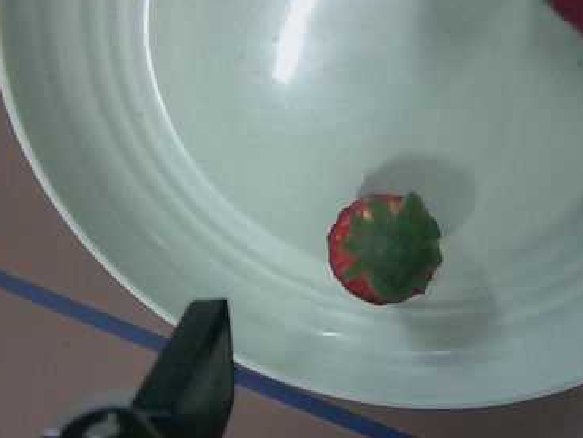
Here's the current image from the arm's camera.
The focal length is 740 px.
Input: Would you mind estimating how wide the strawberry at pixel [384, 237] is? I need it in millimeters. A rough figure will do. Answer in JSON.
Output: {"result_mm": 29}
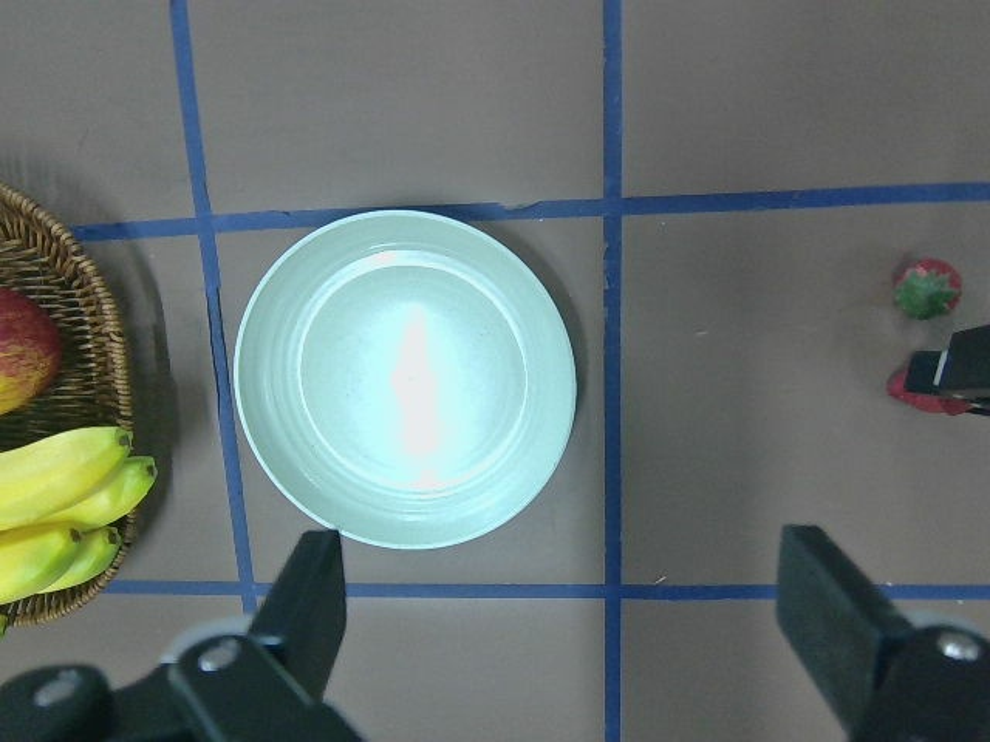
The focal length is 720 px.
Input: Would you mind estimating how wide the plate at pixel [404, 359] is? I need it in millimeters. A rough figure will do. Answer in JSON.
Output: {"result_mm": 196}
